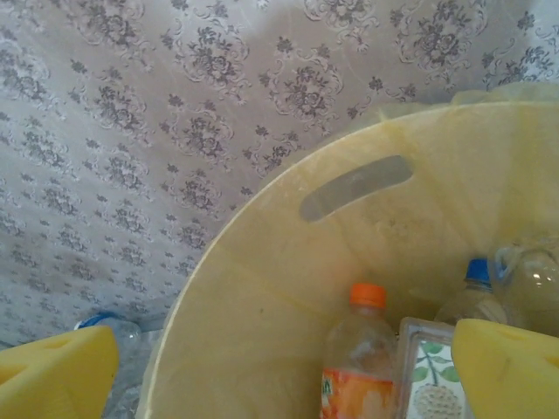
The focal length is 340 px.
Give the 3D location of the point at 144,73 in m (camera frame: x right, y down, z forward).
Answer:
(-0.122, -0.122, 0.304)

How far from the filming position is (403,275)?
0.311 m

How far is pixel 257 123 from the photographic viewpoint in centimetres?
33.5

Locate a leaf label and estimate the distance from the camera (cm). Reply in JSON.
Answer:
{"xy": [429, 371], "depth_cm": 19.5}

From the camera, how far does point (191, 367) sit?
0.190 meters

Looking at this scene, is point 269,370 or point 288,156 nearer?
point 269,370

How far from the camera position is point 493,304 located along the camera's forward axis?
10.26 inches

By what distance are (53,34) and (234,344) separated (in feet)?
0.956

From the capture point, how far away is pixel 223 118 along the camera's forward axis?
0.333 m

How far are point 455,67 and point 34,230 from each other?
0.558 m

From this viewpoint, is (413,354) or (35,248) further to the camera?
(35,248)

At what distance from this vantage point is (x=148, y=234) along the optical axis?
1.558ft

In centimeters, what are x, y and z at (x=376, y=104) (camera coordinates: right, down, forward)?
(8.9, -9.7, 31.3)

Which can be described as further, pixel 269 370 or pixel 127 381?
pixel 127 381

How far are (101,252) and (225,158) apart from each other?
28.3 centimetres

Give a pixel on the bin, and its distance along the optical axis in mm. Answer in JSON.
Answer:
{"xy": [261, 287], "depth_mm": 249}

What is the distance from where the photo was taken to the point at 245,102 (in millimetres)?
319

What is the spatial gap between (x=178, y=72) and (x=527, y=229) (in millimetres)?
299

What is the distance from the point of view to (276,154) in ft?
1.187

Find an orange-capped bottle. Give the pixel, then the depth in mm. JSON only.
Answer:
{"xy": [358, 349], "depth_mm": 261}
